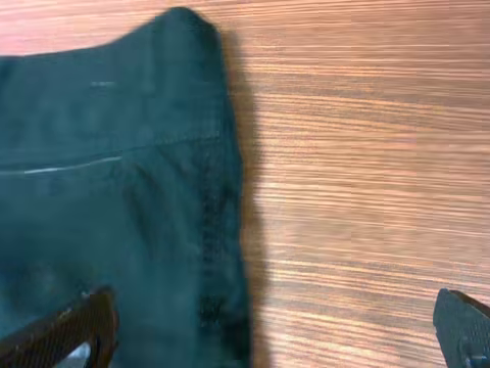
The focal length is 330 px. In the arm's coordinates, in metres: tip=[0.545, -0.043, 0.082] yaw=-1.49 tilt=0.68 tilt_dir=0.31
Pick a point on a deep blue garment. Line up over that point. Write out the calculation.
Deep blue garment: pixel (100, 179)
Spot straight below the gripper: (312, 284)
Offset right in the picture ≈ -0.140 m
Offset up in the picture ≈ 0.064 m
Picture right, in the arm's axes = (cos(yaw), sin(yaw)) = (cos(-1.49), sin(-1.49)) = (0.081, -0.997)
Picture up, in the arm's axes = (-sin(yaw), cos(yaw)) = (0.997, 0.081)
Move = offset right · picture right + offset up · picture up = -0.140 · (0.081, -0.997) + 0.064 · (0.997, 0.081) = (0.052, 0.145) m
New position = tip + move = (0.545, -0.043) + (0.052, 0.145) = (0.597, 0.102) m
Length of the move = √(0.052² + 0.145²) = 0.154 m
Lined up before the move (within 0.02 m)? 0.154 ≥ 0.02, so no
